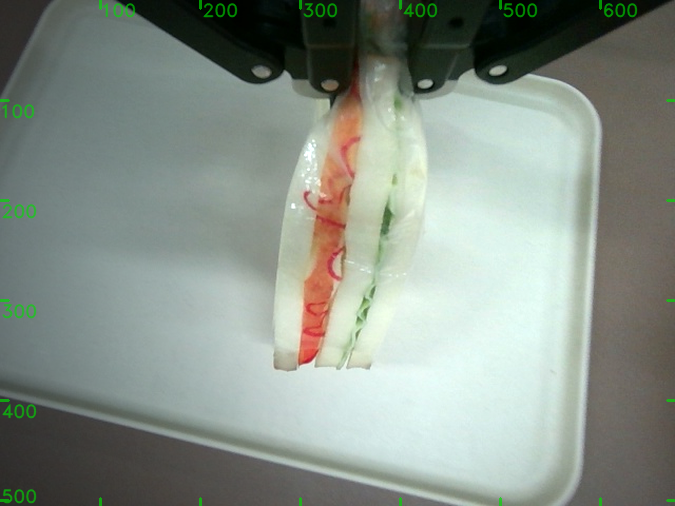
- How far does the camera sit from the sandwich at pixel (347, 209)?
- 5.6 inches
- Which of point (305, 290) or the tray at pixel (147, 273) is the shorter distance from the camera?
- Point (305, 290)
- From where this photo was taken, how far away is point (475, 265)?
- 9.9 inches
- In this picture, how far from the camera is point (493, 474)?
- 8.7 inches
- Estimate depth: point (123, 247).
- 9.6 inches
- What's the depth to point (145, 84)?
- 10.7 inches
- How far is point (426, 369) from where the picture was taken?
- 9.2 inches
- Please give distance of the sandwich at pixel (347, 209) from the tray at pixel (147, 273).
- 6.0 inches
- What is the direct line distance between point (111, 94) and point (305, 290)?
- 8.3 inches
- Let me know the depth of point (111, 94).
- 10.6 inches
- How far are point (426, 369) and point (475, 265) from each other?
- 2.8 inches
